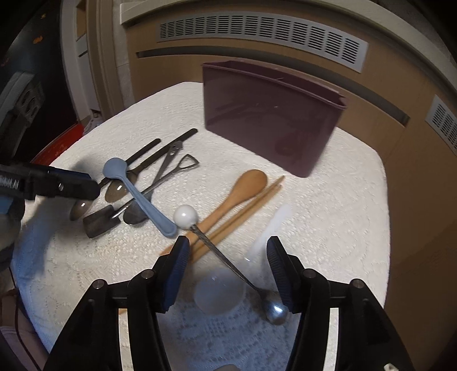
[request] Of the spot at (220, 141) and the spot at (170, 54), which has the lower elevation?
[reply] the spot at (220, 141)
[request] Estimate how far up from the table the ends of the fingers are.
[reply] 2.0cm
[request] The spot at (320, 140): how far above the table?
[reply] 6.0cm
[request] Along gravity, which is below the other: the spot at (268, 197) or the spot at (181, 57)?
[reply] the spot at (268, 197)
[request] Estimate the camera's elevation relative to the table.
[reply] 14.3cm
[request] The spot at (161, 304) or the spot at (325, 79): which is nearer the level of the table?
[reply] the spot at (161, 304)
